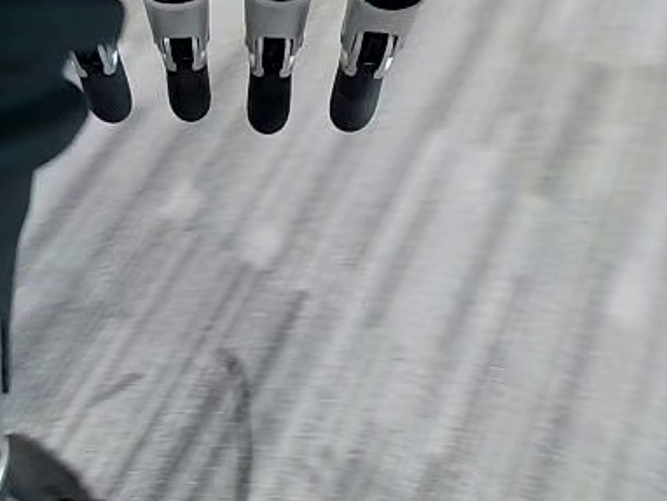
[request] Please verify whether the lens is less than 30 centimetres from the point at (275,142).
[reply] no
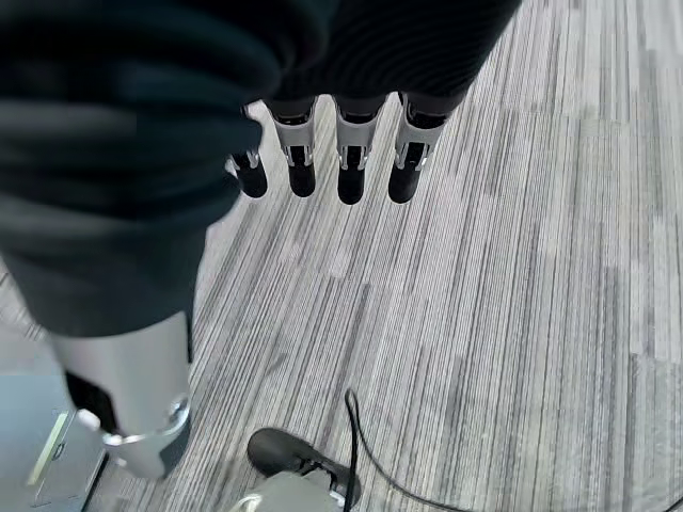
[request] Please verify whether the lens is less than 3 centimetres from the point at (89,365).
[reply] no
